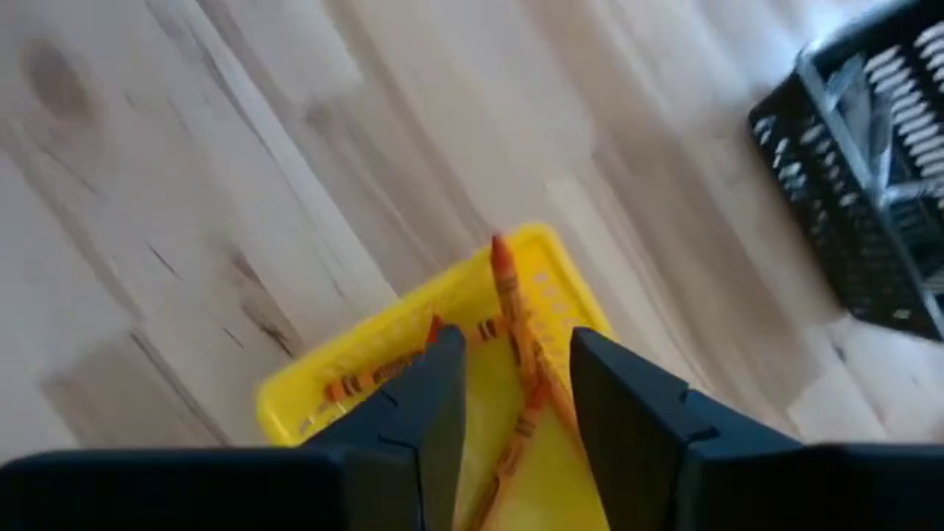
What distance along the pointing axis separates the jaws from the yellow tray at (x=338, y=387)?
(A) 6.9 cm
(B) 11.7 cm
(A) 6.9 cm
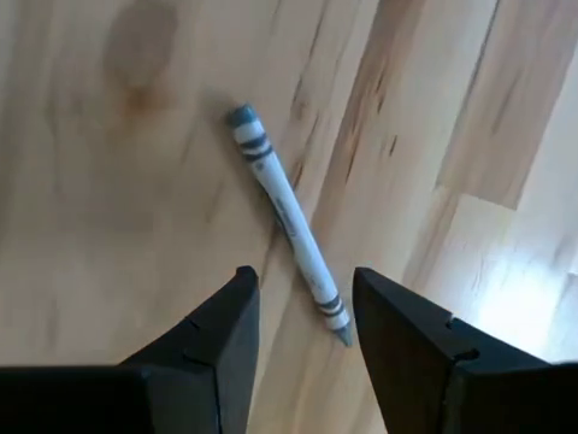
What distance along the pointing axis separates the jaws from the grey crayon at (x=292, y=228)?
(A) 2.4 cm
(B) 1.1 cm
(A) 2.4 cm
